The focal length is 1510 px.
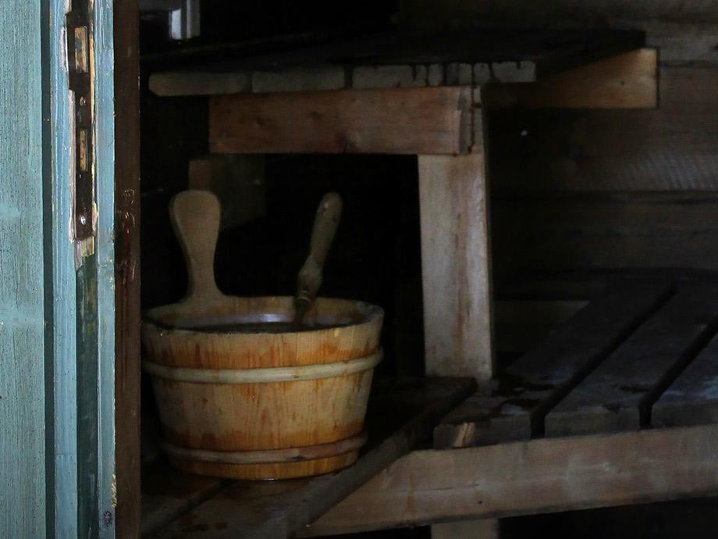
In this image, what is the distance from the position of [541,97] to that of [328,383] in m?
2.01

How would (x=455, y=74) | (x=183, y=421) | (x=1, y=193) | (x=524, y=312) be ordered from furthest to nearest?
1. (x=524, y=312)
2. (x=455, y=74)
3. (x=183, y=421)
4. (x=1, y=193)

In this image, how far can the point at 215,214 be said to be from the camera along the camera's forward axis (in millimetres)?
2869

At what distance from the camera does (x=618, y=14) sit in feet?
15.2

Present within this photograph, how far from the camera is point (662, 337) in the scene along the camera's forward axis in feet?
12.5

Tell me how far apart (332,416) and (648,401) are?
842mm

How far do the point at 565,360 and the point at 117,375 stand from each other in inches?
68.1

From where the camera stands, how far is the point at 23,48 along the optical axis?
1926 millimetres

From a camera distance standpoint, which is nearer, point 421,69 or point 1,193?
point 1,193

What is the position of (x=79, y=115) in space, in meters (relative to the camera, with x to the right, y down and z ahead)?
(-0.35, -0.20, 1.95)

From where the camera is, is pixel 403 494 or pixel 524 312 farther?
pixel 524 312

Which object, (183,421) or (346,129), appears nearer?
(183,421)

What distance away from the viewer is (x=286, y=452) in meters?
2.63

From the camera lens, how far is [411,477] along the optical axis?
9.95 ft

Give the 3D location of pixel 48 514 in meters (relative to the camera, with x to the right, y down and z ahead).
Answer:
(-0.41, 0.32, 2.02)

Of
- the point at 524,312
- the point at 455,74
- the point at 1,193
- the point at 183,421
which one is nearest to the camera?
the point at 1,193

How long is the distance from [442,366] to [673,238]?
5.36 feet

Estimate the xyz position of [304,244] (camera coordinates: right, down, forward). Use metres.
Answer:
(-0.15, -0.07, 4.09)

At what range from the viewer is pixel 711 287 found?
4.48 meters

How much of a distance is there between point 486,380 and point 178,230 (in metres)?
0.86

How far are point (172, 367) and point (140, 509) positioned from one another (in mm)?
327

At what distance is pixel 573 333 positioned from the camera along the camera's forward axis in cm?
389

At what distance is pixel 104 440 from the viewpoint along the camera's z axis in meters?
2.04
